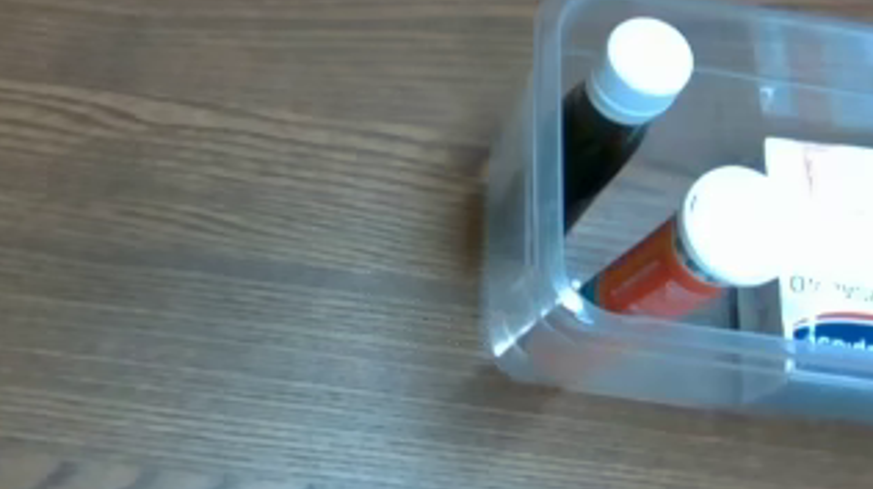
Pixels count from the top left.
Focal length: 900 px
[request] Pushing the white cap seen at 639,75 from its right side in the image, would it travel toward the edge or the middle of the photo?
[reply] the middle
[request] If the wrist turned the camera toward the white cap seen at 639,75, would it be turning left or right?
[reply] right
